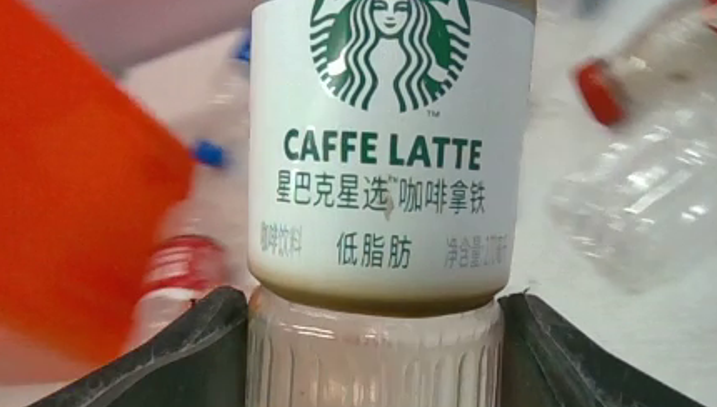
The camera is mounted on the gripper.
Looking at this photo, is point (657, 172) or point (541, 179) farther from where the picture was taken?
point (541, 179)
At what distance from the camera does point (464, 7) appear? I need it in cm.
11.1 centimeters
How much extra depth does point (712, 399) have over point (561, 397)? I need it in cm.
23.6 centimeters
Which one is more in the foreground, point (579, 239) or point (397, 4)?
point (397, 4)
How distant is point (657, 172) from point (464, 7)? I need it in cm.
32.5 centimeters
I'm wondering how far point (397, 4) is from point (561, 397). I need it in cm.
6.1 centimeters
